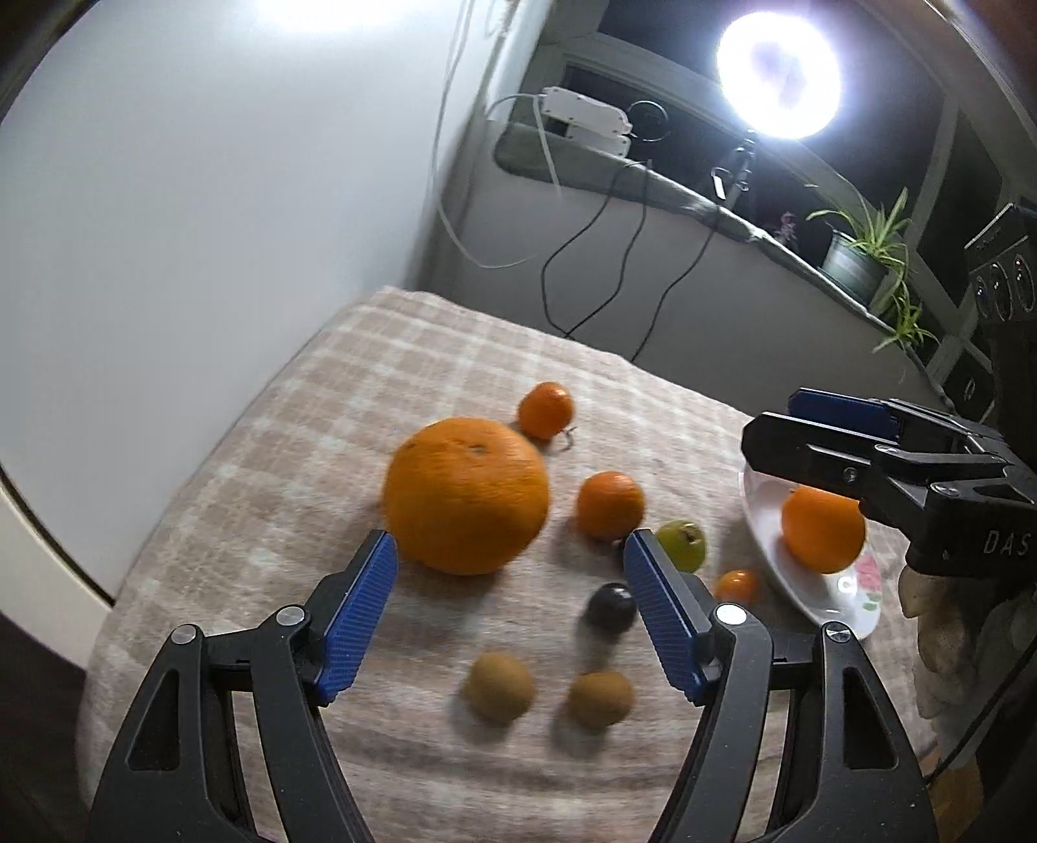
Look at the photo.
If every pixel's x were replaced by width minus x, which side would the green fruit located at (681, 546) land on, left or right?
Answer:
left
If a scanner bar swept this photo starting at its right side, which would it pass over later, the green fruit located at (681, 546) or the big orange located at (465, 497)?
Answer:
the big orange
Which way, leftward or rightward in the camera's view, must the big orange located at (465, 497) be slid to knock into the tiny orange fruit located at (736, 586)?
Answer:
rightward
